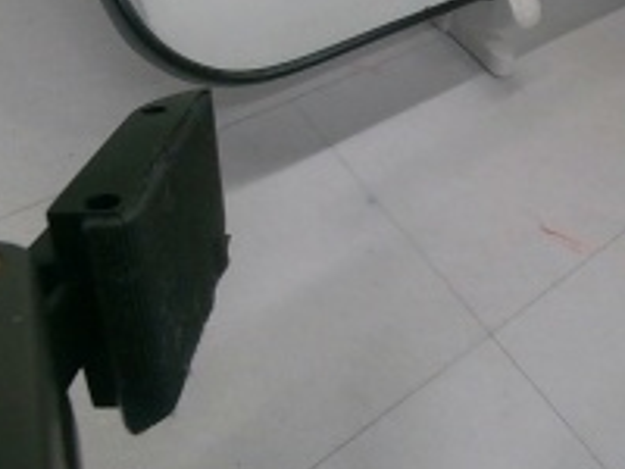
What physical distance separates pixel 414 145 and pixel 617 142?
0.073 m

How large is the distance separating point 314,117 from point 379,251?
0.162 feet

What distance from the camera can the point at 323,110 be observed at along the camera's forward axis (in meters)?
0.208

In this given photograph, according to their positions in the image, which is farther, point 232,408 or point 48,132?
point 48,132

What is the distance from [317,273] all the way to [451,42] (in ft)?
0.352

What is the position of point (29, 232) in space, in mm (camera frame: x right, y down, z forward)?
(-68, -1, 173)

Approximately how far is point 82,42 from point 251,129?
0.191ft

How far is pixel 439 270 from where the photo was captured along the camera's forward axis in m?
0.183

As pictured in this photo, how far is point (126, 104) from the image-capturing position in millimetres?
198

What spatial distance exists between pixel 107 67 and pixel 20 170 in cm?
4.2

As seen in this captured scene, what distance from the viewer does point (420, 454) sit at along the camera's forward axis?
0.155m

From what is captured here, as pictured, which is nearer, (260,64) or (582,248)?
(260,64)

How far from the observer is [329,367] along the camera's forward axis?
0.164m

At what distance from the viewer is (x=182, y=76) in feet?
0.543

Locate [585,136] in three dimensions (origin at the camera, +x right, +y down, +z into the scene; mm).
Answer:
(92, -33, 218)

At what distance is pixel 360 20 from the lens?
183mm

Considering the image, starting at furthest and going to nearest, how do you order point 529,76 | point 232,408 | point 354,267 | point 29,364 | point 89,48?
point 529,76 > point 89,48 > point 354,267 > point 232,408 > point 29,364

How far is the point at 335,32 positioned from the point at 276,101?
0.035 m

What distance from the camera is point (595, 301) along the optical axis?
183 mm

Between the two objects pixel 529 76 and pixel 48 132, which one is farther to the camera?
pixel 529 76

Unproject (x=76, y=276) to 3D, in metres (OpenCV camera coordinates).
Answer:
(-0.028, 0.005, 0.086)

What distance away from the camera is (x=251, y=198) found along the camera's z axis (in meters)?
0.187

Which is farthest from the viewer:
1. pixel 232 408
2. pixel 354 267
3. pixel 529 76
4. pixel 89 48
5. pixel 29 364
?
pixel 529 76
